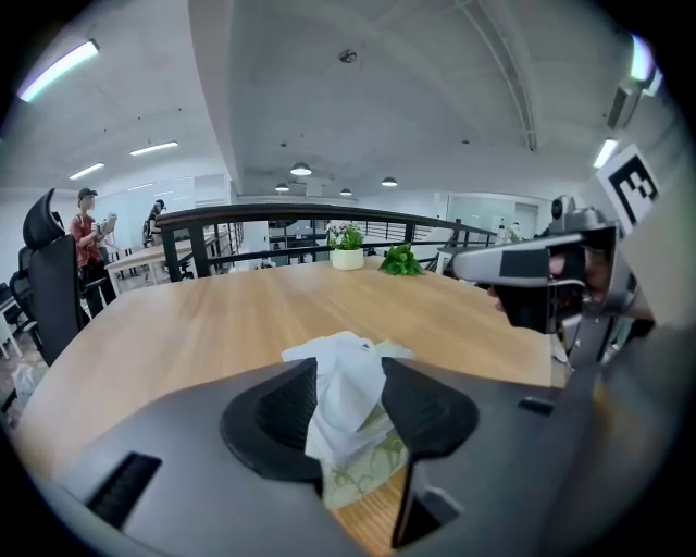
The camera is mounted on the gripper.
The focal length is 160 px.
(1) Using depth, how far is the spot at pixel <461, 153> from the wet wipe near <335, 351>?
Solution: Roughly 5.39 metres.
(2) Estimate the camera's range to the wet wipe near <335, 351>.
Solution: Roughly 0.16 metres.
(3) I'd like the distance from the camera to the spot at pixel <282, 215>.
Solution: Roughly 0.72 metres.
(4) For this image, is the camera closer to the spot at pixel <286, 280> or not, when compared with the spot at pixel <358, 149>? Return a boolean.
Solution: True
